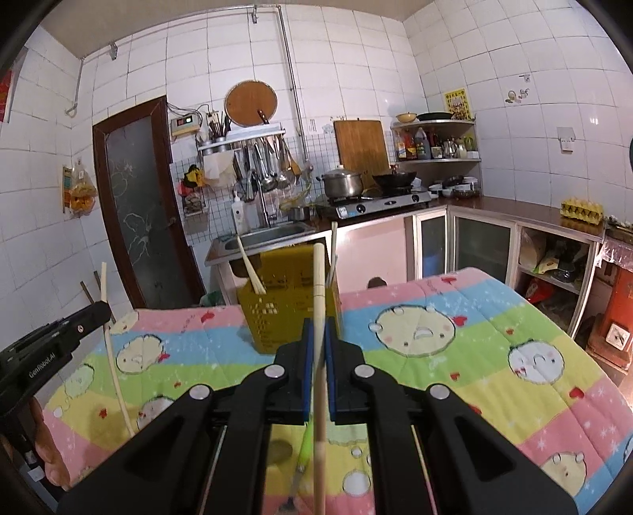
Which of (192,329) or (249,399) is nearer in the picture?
(249,399)

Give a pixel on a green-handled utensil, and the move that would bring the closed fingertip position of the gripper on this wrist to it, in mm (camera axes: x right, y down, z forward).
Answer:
(304, 450), offset (-17, 185, 92)

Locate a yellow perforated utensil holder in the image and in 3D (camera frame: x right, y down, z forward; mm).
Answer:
(277, 317), at (-63, 90, 374)

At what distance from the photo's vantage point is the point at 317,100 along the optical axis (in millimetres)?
1563

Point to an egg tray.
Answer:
(582,208)

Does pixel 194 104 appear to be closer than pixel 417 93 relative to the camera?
Yes

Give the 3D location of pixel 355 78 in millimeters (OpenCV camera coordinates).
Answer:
(315, -1509, 1600)

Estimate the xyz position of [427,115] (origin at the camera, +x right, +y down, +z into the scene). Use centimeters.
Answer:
(89.4, -117.3, 157.6)

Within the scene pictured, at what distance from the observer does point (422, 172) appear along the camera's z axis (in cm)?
196.0

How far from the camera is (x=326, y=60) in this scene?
1.481m

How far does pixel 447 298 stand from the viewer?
17.56 inches

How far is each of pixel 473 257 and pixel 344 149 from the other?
1.216m

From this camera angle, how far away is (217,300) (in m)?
1.532

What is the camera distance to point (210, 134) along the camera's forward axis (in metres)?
1.350

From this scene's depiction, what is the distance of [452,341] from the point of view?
0.333 meters

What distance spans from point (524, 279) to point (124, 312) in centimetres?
286.8

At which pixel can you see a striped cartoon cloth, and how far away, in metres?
[455, 357], 0.302 metres

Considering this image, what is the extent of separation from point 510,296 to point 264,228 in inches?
56.73

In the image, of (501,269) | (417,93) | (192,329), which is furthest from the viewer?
(417,93)

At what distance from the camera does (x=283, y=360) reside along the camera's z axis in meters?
0.089

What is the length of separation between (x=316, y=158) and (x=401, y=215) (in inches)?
30.13
